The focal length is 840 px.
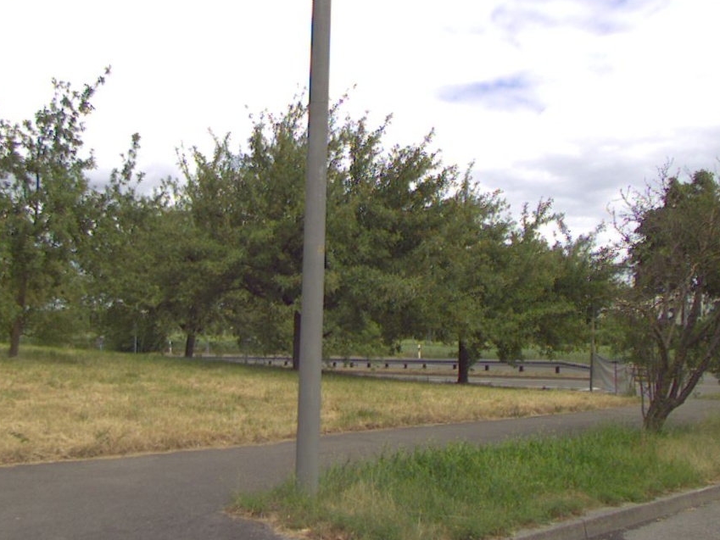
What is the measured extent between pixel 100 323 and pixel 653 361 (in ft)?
84.2

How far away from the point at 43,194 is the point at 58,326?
26989 mm

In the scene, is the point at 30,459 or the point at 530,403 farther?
the point at 530,403

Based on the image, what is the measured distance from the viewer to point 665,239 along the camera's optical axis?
486 inches

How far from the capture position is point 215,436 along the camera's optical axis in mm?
10119

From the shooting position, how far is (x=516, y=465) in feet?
24.4

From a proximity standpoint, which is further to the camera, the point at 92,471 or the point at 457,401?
the point at 457,401

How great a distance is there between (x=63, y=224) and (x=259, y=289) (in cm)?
726

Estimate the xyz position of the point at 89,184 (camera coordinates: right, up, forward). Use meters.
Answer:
(-5.11, 1.57, 15.52)

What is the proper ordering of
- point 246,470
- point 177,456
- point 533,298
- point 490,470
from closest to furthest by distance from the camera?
point 490,470 → point 246,470 → point 177,456 → point 533,298

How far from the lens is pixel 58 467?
25.7 ft

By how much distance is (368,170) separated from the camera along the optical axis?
65.6 ft

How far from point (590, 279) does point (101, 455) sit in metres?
18.9

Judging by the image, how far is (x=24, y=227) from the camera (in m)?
13.9

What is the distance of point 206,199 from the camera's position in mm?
19924

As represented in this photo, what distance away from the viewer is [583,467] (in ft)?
26.0

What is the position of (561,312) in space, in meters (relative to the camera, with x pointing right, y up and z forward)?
(5.67, -1.21, 25.04)

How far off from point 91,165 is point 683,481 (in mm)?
11165

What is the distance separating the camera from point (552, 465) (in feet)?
25.7

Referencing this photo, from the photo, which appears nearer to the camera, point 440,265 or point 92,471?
point 92,471

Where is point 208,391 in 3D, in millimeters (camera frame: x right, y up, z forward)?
(-2470, -1885, 13337)

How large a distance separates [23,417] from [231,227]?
8.61m

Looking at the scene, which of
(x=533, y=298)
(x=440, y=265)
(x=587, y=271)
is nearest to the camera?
(x=440, y=265)
